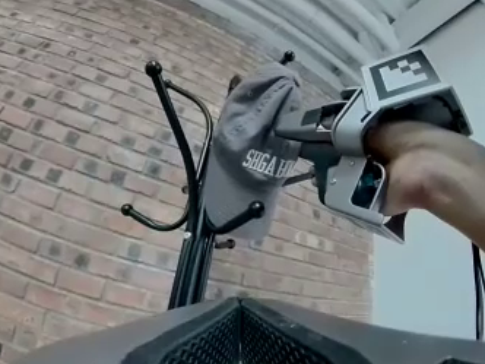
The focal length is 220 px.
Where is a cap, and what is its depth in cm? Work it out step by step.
Location: (253, 161)
Edge pixels: (227, 220), (284, 67)
Size in pixels = √((284 − 227)² + (220 − 67)²) = 163 px
Real size ≈ 22.7 cm
Depth = focal length × real size ÷ size in pixels = 220 × 22.7 ÷ 163 = 30.6 cm
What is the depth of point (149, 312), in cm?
49.8
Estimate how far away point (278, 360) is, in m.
0.076
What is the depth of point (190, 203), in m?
0.331
